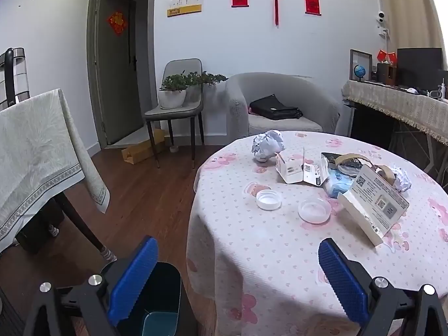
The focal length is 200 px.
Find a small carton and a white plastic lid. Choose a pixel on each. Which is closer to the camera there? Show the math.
Small carton: pixel (296, 167), depth ≈ 32.1 cm
White plastic lid: pixel (268, 200), depth ≈ 24.8 cm
Depths: 24.8 < 32.1
Closer: white plastic lid
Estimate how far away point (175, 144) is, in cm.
189.8
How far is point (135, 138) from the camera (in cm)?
221.9
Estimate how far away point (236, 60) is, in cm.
148.9
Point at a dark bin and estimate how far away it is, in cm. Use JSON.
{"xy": [160, 327], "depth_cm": 50.0}
